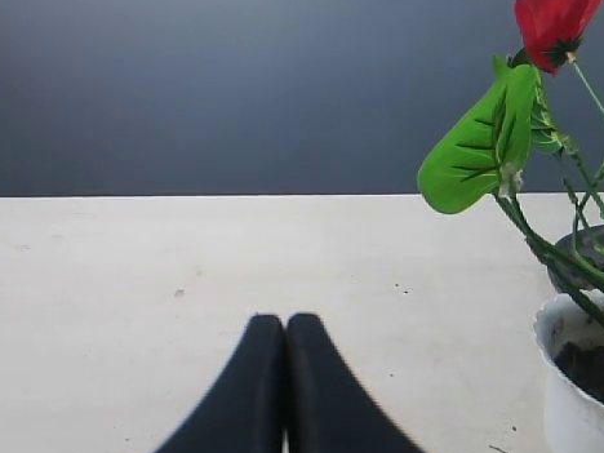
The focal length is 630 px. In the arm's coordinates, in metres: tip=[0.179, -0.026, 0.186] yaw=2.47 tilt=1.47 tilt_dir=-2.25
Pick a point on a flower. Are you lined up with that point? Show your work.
Flower: at (562, 9)
Where the gripper would land if lowered vertically: below the picture
Error right in the picture ~ 0.156 m
Error up in the picture ~ 0.271 m
Picture right, in the arm's axes = (cos(yaw), sin(yaw)) = (cos(2.47), sin(2.47)) = (-0.783, 0.622)
Picture up, in the arm's axes = (-sin(yaw), cos(yaw)) = (-0.622, -0.783)
Move = error right * picture right + error up * picture up = 0.156 * (-0.783, 0.622) + 0.271 * (-0.622, -0.783) = (-0.291, -0.115) m
Goal = tip + move = (0.179, -0.026) + (-0.291, -0.115) = (-0.112, -0.141) m
Distance to move = sqrt((-0.291)**2 + (-0.115)**2) = 0.313 m
Lined up (within 0.02 m)? 0.313 >= 0.02, so no
